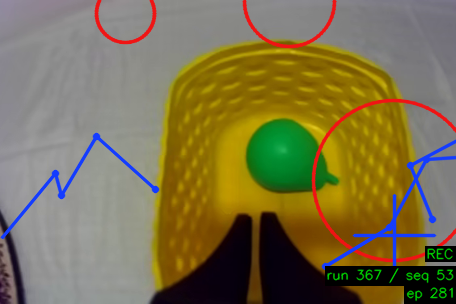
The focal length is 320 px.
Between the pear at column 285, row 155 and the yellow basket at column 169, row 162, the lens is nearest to the yellow basket.
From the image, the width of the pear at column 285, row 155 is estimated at 6 cm.
